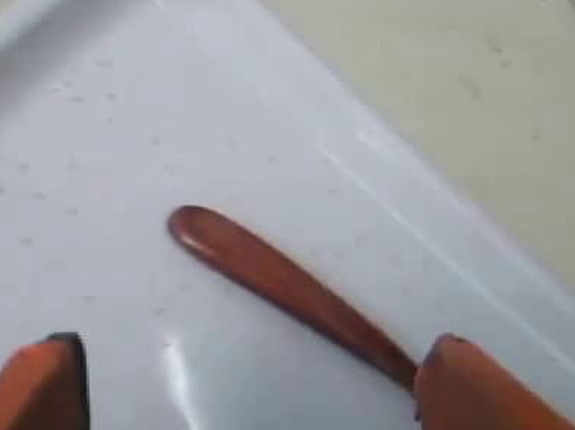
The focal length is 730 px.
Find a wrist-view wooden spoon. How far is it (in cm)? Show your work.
Pixel: (204, 232)
Edge pixels: (286, 311), (310, 273)
Size in pixels = sqrt((310 - 286)^2 + (311 - 273)^2) = 45 px
Physical size ≈ 1.2 cm
Depth = focal length * physical size / size in pixels = 730 * 1.2 / 45 = 19.5 cm
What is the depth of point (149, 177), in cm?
19.6
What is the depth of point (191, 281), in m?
0.193
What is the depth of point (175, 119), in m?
0.203
